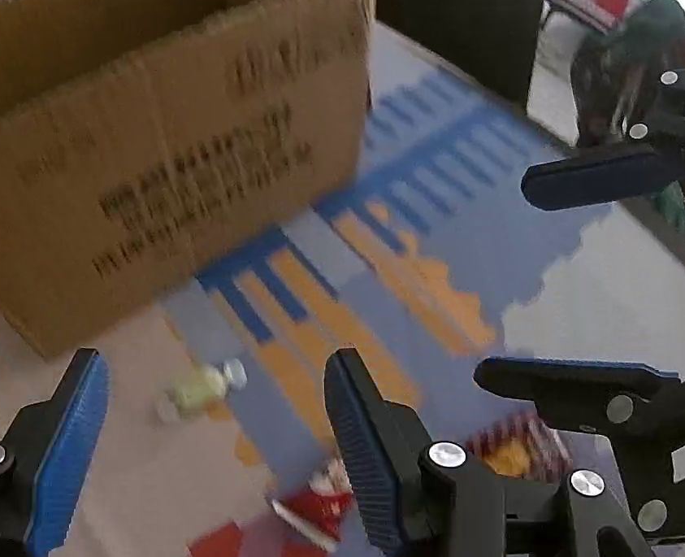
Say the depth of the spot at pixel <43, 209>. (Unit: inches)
approximately 6.7 in

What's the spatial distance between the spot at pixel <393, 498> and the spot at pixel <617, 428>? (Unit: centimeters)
approximately 6.1 cm

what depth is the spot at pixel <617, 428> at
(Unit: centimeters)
approximately 10.1 cm

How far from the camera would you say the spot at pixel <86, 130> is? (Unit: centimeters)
approximately 16.0 cm

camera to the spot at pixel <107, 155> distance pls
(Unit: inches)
approximately 6.9 in

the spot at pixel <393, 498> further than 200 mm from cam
no

